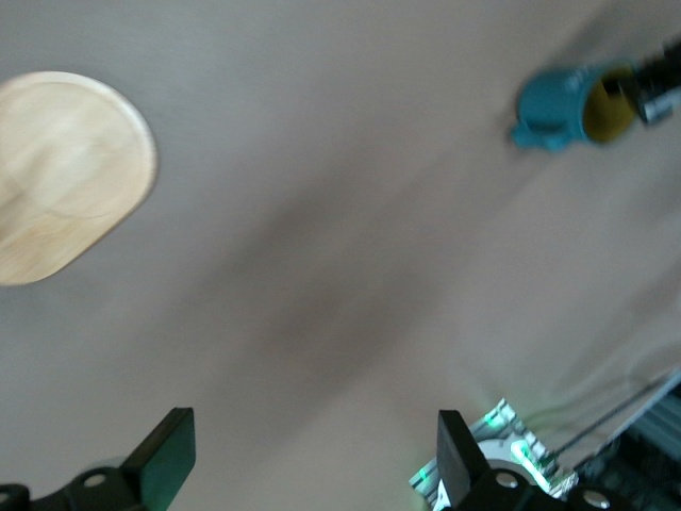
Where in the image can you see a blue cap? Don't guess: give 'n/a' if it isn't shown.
n/a
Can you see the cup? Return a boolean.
True
